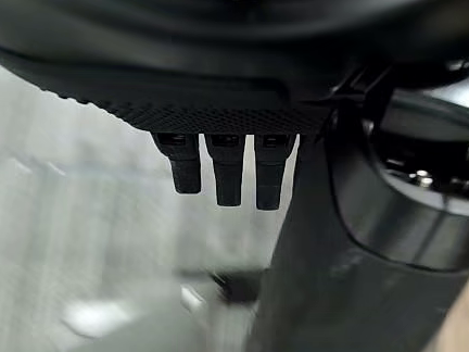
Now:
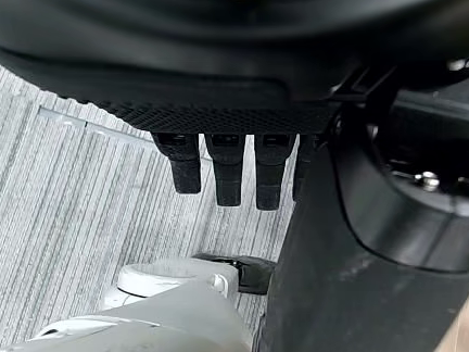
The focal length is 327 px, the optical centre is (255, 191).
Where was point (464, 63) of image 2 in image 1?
on the gripper
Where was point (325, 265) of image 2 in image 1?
on the gripper
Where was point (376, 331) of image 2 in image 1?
on the gripper
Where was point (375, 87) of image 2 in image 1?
on the gripper
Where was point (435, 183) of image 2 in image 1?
on the gripper
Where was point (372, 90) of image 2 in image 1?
on the gripper
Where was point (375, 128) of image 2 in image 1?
on the gripper
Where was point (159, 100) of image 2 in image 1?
on the gripper
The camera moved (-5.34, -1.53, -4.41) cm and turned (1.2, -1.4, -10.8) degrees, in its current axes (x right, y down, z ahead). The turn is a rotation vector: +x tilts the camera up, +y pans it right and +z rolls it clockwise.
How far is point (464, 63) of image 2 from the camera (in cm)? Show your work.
In image 1: it moves with the camera, so can't triangulate
Depth by eye ~ 5.5 cm
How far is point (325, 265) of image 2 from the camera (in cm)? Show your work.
In image 1: it moves with the camera, so can't triangulate
Depth by eye ~ 6.2 cm
